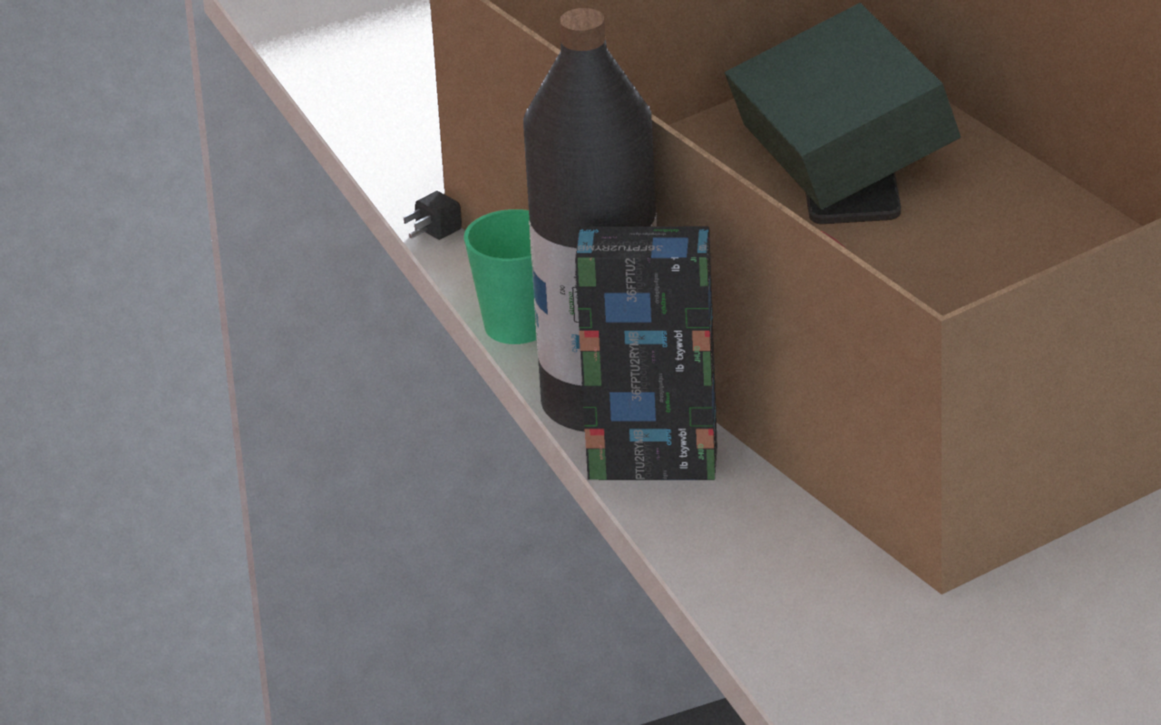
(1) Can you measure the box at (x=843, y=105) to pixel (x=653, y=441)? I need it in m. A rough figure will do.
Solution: 0.4 m
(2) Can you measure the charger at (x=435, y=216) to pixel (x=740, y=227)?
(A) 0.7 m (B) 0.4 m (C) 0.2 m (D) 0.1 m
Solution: B
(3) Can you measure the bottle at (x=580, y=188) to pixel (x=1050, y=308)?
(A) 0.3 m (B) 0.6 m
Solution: A
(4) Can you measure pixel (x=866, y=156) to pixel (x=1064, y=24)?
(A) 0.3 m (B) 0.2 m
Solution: B
